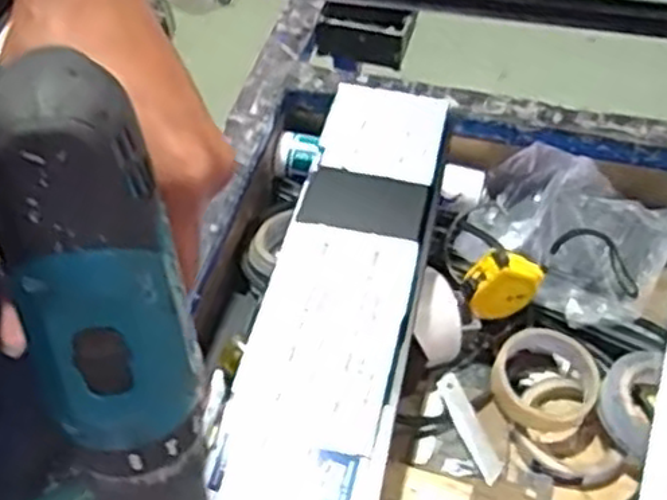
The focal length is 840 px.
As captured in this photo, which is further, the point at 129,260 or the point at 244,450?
the point at 244,450

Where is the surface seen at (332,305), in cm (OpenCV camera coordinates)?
(0.0, 4.0, 61.1)

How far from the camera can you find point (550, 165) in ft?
2.741

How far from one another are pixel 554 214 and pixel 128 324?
1.983ft

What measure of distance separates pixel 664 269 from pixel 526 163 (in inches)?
6.67

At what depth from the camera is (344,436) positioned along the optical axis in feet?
1.791

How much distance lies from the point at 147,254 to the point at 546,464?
0.508 metres

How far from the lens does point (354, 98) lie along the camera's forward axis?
76.5 cm

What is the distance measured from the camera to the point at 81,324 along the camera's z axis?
0.884ft

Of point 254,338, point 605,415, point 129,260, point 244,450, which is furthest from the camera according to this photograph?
point 605,415

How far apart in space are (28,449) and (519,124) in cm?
53.8

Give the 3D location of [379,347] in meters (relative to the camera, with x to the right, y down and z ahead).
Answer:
(0.032, 0.068, 0.585)

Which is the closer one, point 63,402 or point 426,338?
point 63,402

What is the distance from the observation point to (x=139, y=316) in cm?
27.7

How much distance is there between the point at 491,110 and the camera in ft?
2.731

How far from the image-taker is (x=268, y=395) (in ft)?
1.857

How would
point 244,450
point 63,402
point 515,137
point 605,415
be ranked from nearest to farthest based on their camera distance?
point 63,402 < point 244,450 < point 605,415 < point 515,137

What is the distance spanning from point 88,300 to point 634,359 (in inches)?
22.53

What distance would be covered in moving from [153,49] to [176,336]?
0.118 meters

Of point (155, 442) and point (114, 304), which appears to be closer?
point (114, 304)

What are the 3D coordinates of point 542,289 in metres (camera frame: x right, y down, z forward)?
(0.195, 0.037, 0.785)

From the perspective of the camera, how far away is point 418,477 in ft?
2.063

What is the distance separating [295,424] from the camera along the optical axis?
0.554 meters
